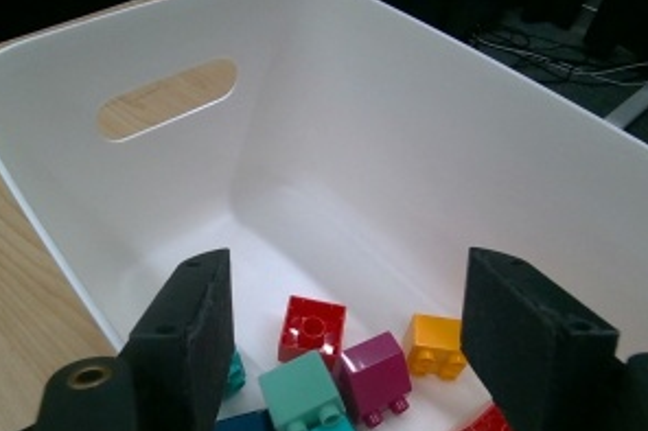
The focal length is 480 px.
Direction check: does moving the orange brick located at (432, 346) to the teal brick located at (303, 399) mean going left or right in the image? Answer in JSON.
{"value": "left"}
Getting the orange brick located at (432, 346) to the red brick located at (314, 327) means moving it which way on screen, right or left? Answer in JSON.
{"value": "left"}
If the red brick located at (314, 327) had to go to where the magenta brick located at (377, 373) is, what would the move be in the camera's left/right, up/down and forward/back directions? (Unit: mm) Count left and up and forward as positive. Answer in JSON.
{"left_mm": -30, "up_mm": -19, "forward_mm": -19}
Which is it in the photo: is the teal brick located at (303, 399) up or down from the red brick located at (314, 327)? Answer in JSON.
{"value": "down"}
